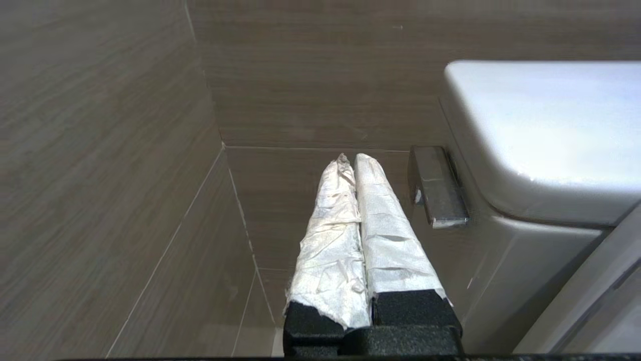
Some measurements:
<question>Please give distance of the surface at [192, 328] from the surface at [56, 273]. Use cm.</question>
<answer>25.9</answer>
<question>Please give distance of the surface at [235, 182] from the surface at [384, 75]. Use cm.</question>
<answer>28.7</answer>
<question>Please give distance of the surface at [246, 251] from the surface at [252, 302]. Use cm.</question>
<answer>13.6</answer>
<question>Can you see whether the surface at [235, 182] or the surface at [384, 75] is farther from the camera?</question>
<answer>surface at [235, 182]</answer>
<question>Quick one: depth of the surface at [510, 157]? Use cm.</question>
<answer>17.6</answer>
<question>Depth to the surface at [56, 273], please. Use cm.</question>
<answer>22.9</answer>
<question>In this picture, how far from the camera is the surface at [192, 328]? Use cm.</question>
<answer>45.0</answer>
